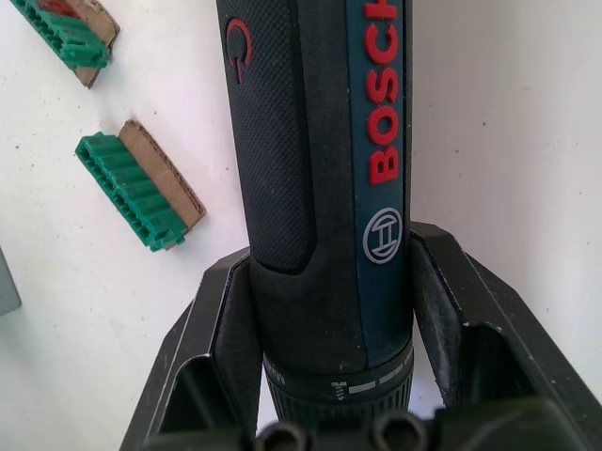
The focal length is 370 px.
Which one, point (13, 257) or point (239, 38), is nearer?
point (239, 38)

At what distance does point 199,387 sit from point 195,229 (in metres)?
0.093

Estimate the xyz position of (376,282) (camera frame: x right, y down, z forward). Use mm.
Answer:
(15, 12, 74)

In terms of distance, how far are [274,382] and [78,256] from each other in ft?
0.461

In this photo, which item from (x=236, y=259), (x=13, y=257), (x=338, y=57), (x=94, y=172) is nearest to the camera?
(x=338, y=57)

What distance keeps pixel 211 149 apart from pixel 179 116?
0.060 feet

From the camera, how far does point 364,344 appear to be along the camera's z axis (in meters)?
0.077

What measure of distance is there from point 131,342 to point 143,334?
0.039 feet

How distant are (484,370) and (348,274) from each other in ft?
0.094

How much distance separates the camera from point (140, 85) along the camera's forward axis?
142 mm

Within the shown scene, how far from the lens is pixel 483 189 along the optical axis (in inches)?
4.01

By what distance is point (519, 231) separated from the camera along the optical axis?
102mm

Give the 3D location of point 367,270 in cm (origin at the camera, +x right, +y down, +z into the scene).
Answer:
(1.3, 1.0, 7.2)

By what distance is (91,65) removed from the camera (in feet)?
0.456

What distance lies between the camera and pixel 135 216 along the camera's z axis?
135 mm

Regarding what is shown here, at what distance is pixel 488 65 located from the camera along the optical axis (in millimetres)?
93

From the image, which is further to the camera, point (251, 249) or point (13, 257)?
point (13, 257)

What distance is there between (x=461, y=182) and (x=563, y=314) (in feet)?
0.156

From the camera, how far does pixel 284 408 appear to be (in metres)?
0.090

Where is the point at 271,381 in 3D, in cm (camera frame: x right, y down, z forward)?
(-0.7, 4.1, 9.3)

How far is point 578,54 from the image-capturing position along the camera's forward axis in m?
0.087

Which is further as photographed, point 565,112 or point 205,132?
point 205,132

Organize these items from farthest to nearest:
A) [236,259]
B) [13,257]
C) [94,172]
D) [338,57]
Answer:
[13,257] > [94,172] > [236,259] > [338,57]
